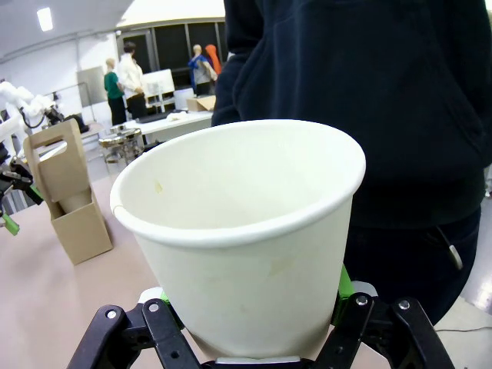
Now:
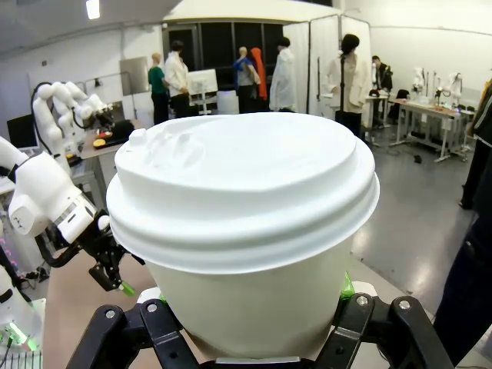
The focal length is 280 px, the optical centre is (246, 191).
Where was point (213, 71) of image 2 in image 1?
[168, 71]
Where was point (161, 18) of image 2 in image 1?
[114, 25]
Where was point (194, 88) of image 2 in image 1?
[150, 89]
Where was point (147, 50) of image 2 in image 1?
[102, 59]
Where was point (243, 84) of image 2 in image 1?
[200, 82]
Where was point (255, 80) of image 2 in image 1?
[212, 76]
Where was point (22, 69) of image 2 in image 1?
out of view
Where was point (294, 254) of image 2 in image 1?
moved
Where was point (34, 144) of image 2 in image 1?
out of view
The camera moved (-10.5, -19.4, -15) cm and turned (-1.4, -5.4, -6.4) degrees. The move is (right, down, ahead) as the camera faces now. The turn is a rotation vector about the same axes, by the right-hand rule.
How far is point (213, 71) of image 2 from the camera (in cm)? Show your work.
In image 1: (168, 71)
Lens distortion: too large to triangulate
Estimated depth ~ 488.8 cm
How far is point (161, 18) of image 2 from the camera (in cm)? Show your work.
In image 1: (114, 25)
Lens distortion: too large to triangulate
Estimated depth ~ 511.5 cm
